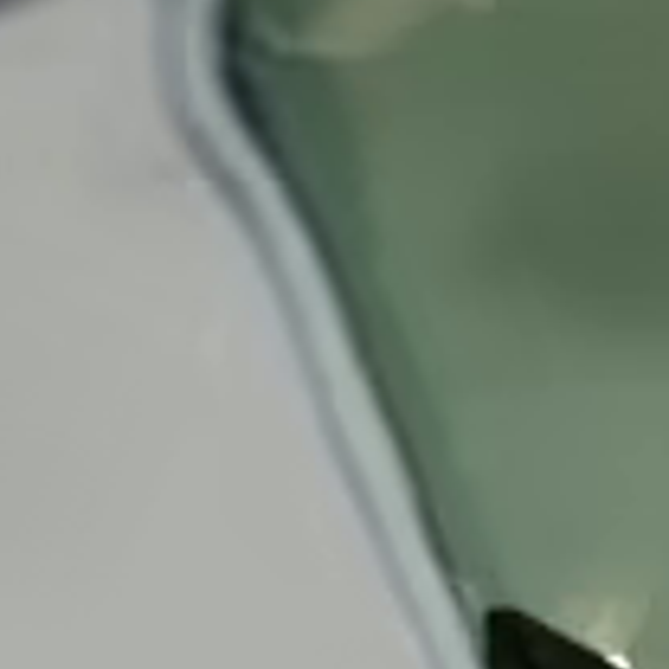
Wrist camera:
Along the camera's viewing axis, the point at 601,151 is 19.1cm out.
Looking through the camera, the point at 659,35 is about 18.0cm away.
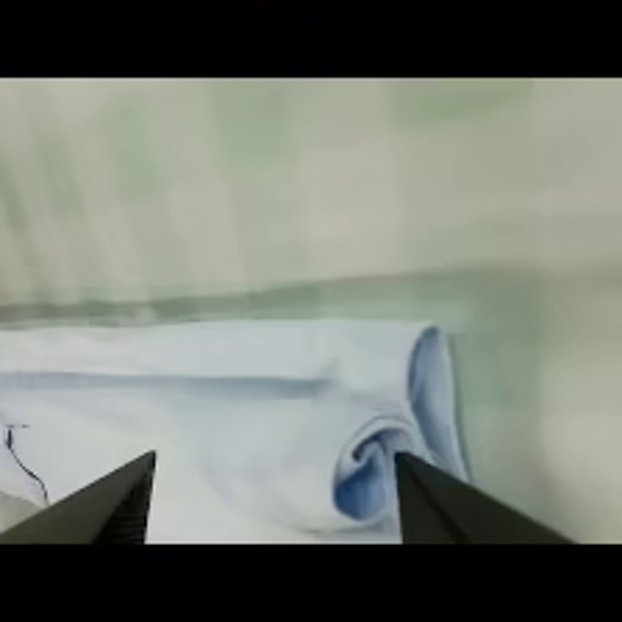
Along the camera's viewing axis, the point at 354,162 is 19.9cm out.
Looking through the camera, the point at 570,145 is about 15.1cm away.
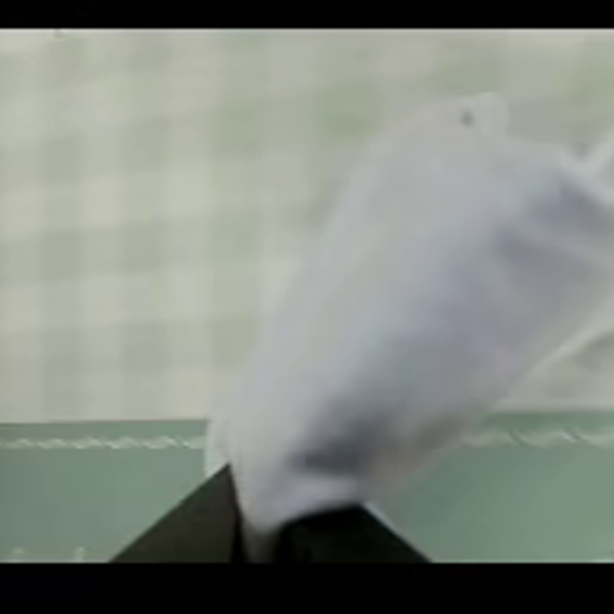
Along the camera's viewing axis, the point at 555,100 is 46.0cm out.
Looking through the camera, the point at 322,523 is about 15.0cm away.
